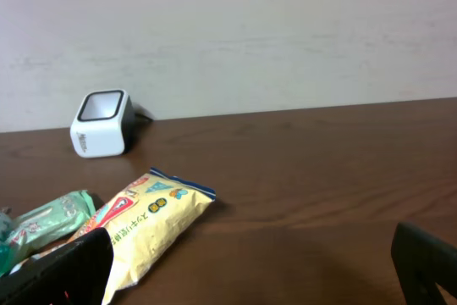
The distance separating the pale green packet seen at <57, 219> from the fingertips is 0.306 metres.
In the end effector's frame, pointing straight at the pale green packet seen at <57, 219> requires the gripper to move down.
